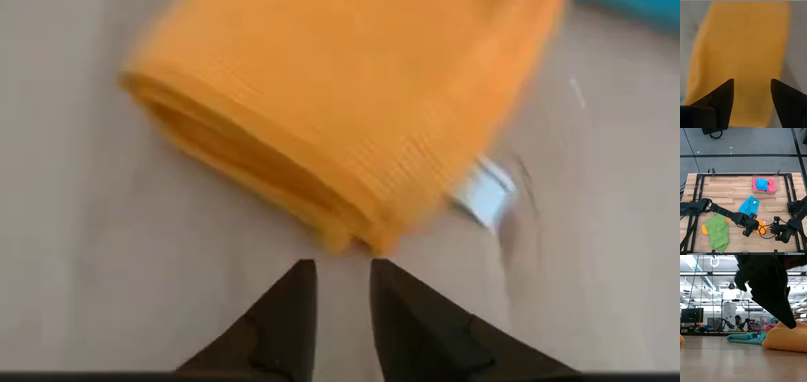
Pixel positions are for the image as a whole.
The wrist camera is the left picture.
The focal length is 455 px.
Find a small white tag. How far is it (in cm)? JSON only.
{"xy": [482, 196], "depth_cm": 15.2}
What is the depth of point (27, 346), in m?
0.126
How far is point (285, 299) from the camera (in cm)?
8.2
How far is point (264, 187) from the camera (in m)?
0.144
